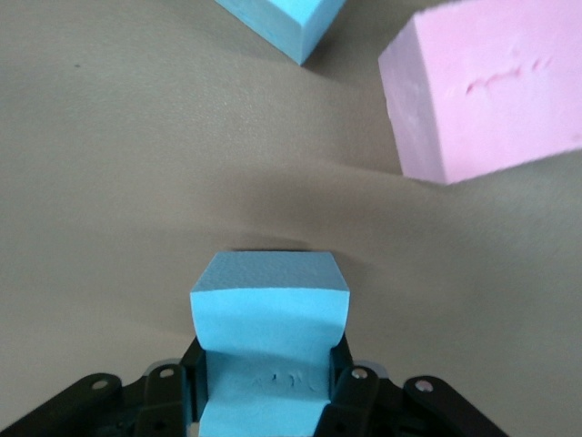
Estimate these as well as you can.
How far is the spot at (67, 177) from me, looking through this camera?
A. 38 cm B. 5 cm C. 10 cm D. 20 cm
D
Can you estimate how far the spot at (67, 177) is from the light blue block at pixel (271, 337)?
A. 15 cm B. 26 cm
A
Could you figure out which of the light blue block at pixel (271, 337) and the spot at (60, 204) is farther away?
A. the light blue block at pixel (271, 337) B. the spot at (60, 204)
B
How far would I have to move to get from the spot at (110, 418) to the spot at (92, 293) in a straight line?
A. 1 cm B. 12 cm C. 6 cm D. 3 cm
B
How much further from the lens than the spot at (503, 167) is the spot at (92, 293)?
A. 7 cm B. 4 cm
A
